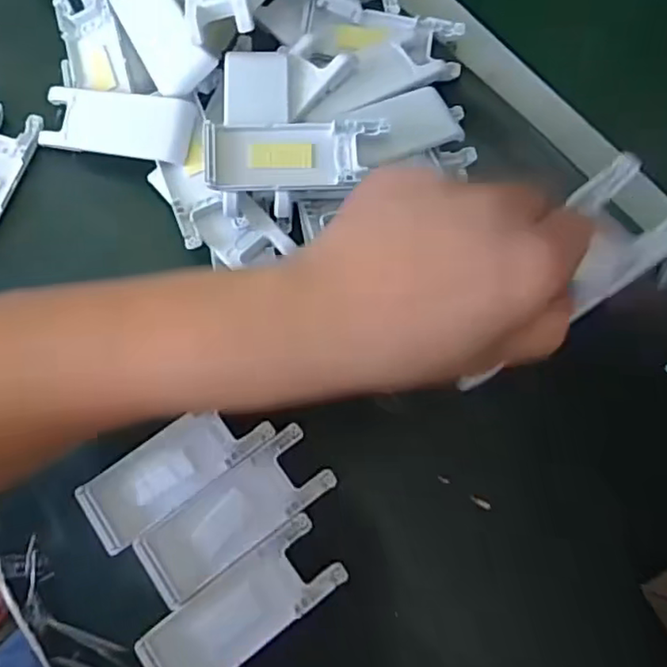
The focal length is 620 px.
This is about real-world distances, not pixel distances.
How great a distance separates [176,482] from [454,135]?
0.257 metres

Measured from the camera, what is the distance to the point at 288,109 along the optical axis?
35.5 centimetres

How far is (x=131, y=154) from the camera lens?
356 millimetres

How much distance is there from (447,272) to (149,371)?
104 mm

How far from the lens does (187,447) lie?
0.342 meters

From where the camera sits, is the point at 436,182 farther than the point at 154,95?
No

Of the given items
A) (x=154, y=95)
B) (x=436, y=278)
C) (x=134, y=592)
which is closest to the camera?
(x=436, y=278)

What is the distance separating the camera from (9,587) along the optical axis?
0.317 m

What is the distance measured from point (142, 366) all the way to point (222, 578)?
0.166 meters

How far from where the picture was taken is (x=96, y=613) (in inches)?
12.44

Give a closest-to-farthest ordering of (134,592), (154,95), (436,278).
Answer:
(436,278), (134,592), (154,95)

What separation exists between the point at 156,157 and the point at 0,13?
17.3 centimetres

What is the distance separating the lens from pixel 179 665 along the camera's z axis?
1.030 feet

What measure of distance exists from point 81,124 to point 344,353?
0.259 meters

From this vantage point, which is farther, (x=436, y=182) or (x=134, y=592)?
(x=134, y=592)

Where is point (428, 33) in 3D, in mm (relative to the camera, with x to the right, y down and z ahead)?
(60, -197, 396)

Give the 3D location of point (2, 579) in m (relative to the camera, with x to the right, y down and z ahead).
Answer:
(-0.176, 0.129, 0.319)

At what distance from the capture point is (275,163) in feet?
1.120

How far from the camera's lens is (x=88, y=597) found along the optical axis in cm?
31.8

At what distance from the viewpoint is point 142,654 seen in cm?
31.1

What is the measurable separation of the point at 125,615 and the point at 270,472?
0.331ft

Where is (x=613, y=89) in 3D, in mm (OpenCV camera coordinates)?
(443, -399, 1032)

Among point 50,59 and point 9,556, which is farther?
point 50,59
